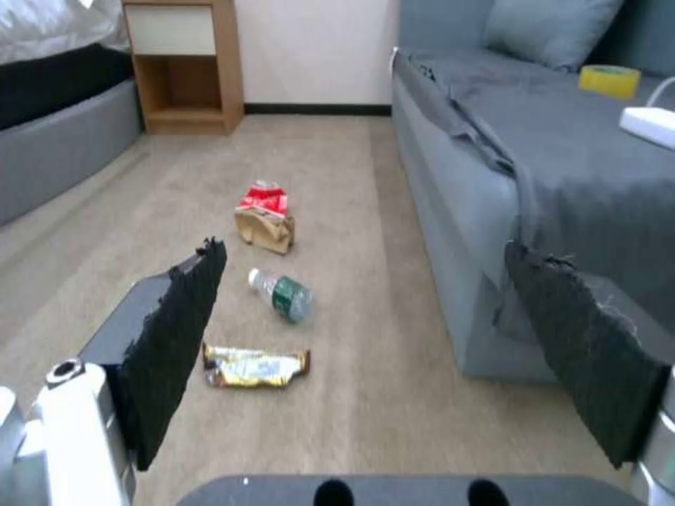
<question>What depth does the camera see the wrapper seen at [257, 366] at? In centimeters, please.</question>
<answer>63.9 cm.</answer>
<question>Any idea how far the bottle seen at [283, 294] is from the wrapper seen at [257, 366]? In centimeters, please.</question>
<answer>13.0 cm.</answer>
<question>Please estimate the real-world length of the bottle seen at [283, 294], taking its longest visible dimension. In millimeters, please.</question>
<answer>161 mm.</answer>
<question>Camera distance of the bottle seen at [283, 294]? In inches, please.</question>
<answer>28.4 in.</answer>
